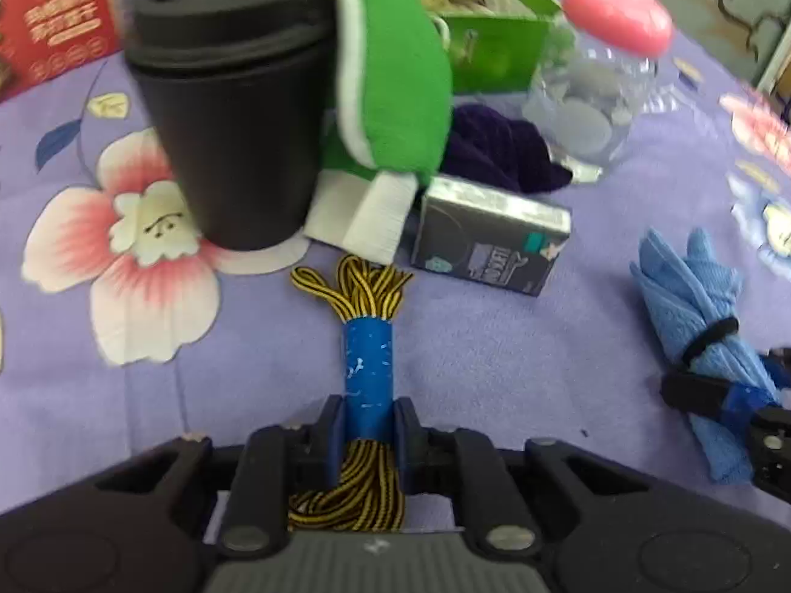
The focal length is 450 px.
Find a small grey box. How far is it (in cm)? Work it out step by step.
Location: (488, 239)
Opposite edges: (419, 219), (560, 253)
Apparent size = √((560 − 419)² + (253 − 219)²) = 145 px
Actual size ≈ 6.3 cm
Distance = focal length × actual size ÷ apparent size = 450 × 6.3 ÷ 145 = 19.6 cm
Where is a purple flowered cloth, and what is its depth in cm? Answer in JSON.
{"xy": [62, 378], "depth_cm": 16.2}
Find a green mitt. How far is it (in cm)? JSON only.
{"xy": [397, 51], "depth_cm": 14.5}
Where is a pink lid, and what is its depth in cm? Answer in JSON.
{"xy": [617, 13], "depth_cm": 17.2}
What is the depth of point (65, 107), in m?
0.27
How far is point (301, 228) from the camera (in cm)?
22.2
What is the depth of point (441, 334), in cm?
19.6
